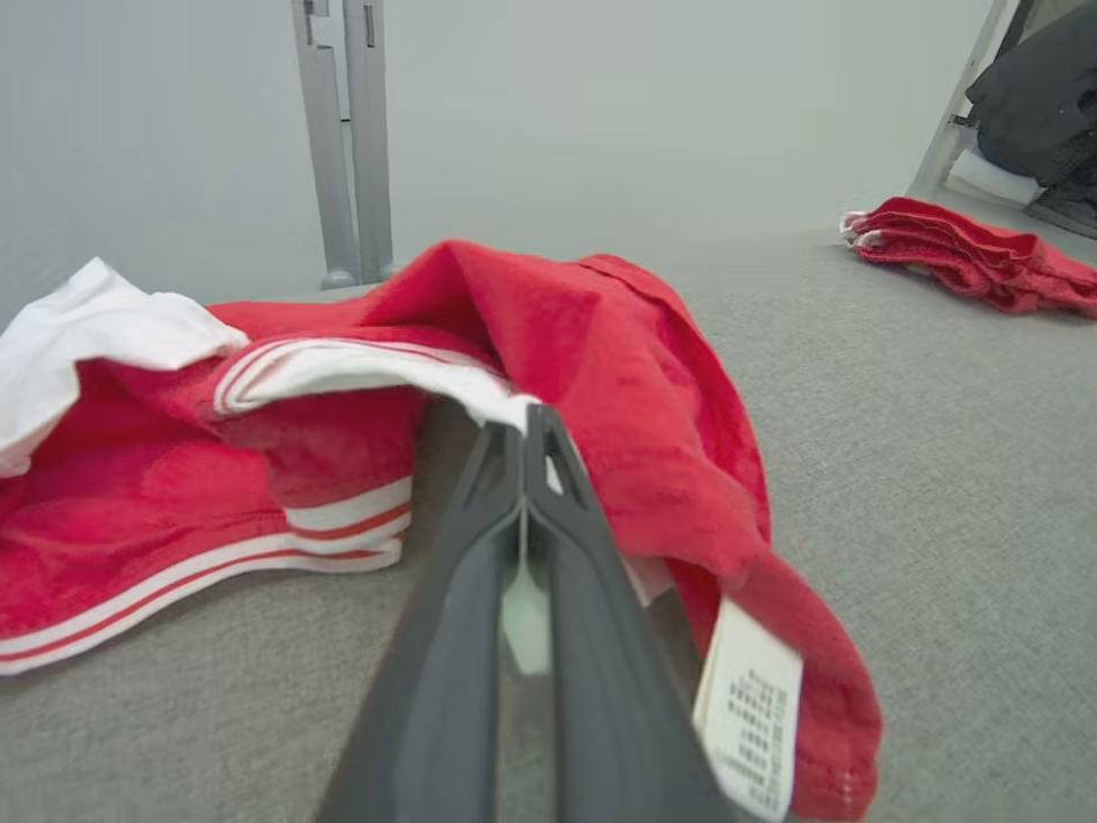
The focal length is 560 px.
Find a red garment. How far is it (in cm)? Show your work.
Position in the image: (995, 264)
Opposite edges: (969, 297), (995, 227)
Span in the image = √((995 − 969)² + (297 − 227)²) = 75 px
Actual span ≈ 4.9 cm
Depth = focal length × actual span / span in the image = 560 × 4.9 / 75 = 36.6 cm
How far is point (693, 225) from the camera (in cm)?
83.1
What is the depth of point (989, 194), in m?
1.90
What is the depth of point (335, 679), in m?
0.15
